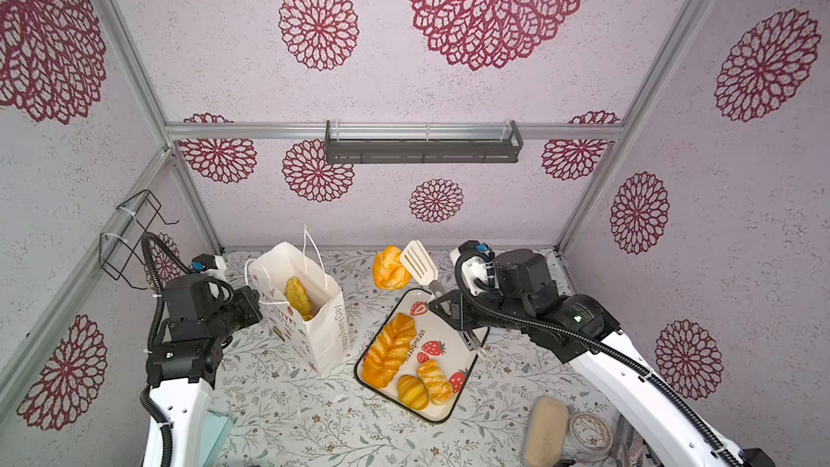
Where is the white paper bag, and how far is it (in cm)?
(293, 289), 96.3 cm
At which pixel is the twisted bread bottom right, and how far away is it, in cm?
(439, 390), 88.2 cm
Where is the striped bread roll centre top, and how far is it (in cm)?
(298, 299), 95.5 cm
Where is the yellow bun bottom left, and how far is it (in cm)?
(412, 392), 87.2 cm
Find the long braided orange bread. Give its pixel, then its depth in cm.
(386, 356), 95.5 cm
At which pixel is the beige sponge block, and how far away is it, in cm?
(545, 439), 80.4 cm
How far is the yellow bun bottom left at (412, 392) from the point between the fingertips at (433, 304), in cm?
28.7
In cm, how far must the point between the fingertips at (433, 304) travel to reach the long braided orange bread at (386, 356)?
31.5
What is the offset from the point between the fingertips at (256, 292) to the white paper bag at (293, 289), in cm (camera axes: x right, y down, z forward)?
2.7, -0.5, 21.8
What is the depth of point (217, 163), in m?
1.031
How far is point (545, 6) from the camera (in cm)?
75.8
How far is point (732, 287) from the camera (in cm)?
69.5
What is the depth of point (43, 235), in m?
0.621
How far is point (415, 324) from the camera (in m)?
1.040
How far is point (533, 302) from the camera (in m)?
0.495
